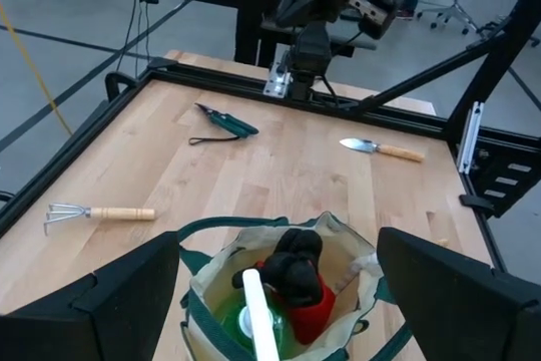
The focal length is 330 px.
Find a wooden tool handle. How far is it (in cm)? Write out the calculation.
Position in the image: (106, 214)
Edges: (90, 212), (154, 215)
Apparent span = √((154 − 90)² + (215 − 212)²) = 64 px
Physical span ≈ 9.2 cm
Depth = focal length × physical span ÷ apparent span = 330 × 9.2 ÷ 64 = 47.4 cm
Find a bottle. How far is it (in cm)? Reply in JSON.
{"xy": [230, 314], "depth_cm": 28.6}
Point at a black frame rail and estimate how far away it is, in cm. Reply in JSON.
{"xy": [516, 158], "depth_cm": 75.2}
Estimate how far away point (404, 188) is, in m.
0.63
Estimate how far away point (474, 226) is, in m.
0.57
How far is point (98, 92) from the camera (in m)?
2.49
